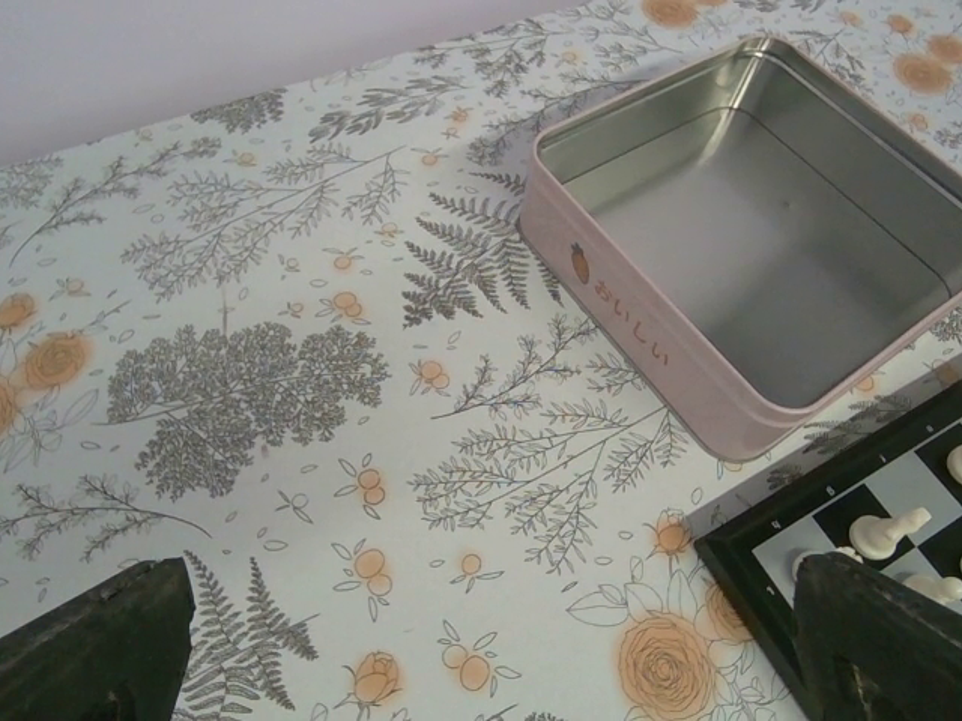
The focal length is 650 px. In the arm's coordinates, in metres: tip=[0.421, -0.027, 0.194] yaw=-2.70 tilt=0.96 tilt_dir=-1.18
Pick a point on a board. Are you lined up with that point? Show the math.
Board: at (884, 479)
Spot straight below the gripper: (460, 678)
Error right in the image ≈ 0.186 m
Error up in the image ≈ 0.078 m
Image right, in the arm's axes = (cos(yaw), sin(yaw)) = (cos(-2.70), sin(-2.70)) = (-0.904, -0.427)
Image up, in the arm's axes = (-sin(yaw), cos(yaw)) = (0.427, -0.904)
Move = error right × image right + error up × image up = 0.186 × (-0.904, -0.427) + 0.078 × (0.427, -0.904) = (-0.135, -0.150) m
New position = tip + move = (0.421, -0.027) + (-0.135, -0.150) = (0.286, -0.177) m
Distance to move = √((-0.135)² + (-0.150)²) = 0.202 m
Lined up (within 0.02 m)? 0.202 ≥ 0.02, so no
